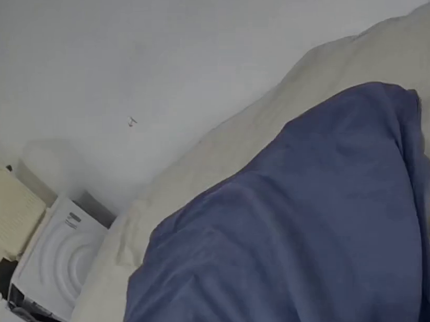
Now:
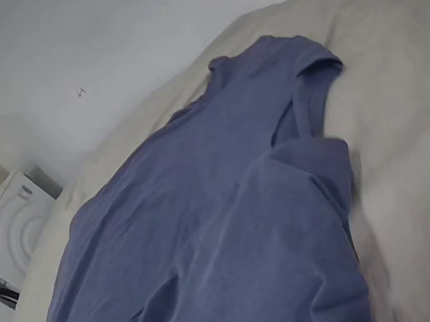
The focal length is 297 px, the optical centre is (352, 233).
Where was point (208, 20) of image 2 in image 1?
[273, 52]
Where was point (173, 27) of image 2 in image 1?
[232, 58]
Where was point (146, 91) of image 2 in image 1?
[204, 126]
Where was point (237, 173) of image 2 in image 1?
out of view
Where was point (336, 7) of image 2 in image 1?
out of view
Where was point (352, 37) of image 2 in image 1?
out of view
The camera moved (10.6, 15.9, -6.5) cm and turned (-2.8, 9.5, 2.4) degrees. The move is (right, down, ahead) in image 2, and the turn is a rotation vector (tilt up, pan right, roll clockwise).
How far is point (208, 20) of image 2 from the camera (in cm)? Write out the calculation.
Same point in image 1: (273, 52)
Lens distortion: too large to triangulate
Estimated depth ≈ 82.0 cm
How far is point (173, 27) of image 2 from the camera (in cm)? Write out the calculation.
Same point in image 1: (232, 58)
Lens distortion: too large to triangulate
Estimated depth ≈ 79.6 cm
